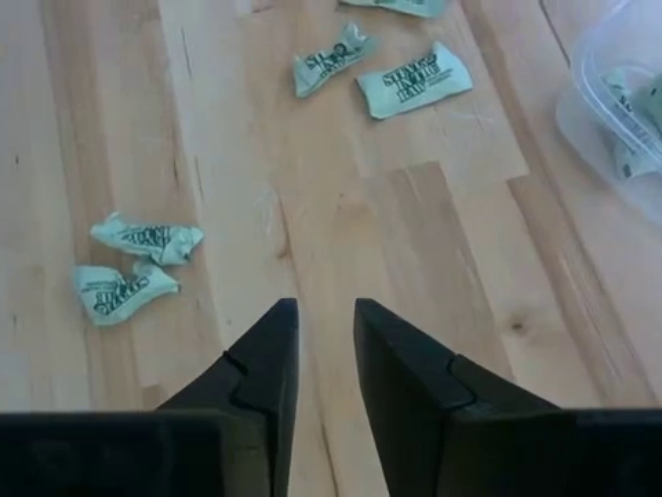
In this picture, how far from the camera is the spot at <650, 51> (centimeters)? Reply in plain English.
The spot at <650, 51> sits 26.3 centimeters from the camera.
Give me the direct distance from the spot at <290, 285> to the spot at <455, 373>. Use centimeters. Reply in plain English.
The distance separating the spot at <290, 285> and the spot at <455, 373> is roughly 16.2 centimeters.
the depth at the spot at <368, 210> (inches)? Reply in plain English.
In camera coordinates, the spot at <368, 210> has a depth of 9.4 inches.
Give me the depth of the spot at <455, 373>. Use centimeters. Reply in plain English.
The z-distance from the camera to the spot at <455, 373> is 7.2 centimeters.
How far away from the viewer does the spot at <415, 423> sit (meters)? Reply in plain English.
Seen from the camera, the spot at <415, 423> lies at a depth of 0.073 meters.
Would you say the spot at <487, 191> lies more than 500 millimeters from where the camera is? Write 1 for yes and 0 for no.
0
